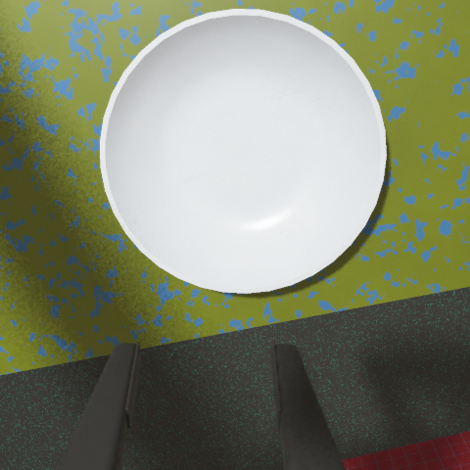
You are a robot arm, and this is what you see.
the bowl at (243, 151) L-R distance from jaws (millimeters; count right as positive): 17
the point at (188, 291) lateral position vs fingertips (millimeters; use signs: + is right): -18
remaining gripper advance to the bowl (millimeters): 213
gap fingertips the point at (297, 11) (millimeters): 243
remaining stroke from the gripper tips to the point at (188, 291) (millimeters): 193
